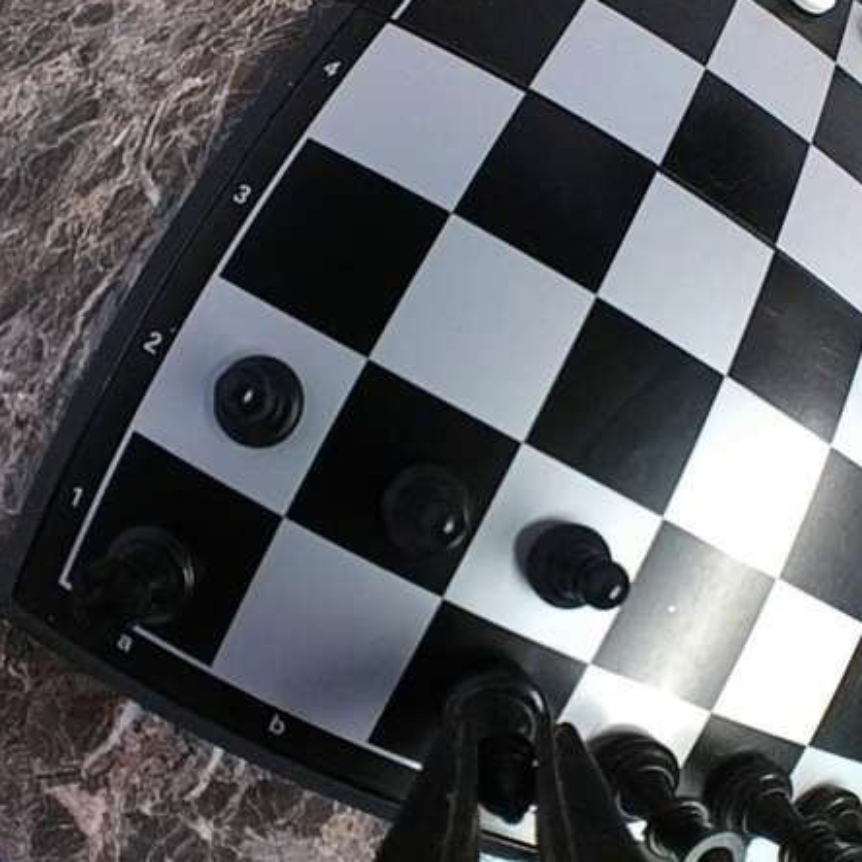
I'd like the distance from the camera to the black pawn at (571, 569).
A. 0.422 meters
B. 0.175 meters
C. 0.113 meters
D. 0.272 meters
C
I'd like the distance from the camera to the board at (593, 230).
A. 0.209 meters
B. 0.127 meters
B
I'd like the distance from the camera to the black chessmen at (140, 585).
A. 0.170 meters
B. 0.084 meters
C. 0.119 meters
B
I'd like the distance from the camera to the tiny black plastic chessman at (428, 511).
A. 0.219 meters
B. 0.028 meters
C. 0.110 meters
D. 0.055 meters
C
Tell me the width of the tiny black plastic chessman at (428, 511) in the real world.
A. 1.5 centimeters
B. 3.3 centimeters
A
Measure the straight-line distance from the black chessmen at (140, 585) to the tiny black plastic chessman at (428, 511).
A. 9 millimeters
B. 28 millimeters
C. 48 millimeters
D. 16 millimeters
C
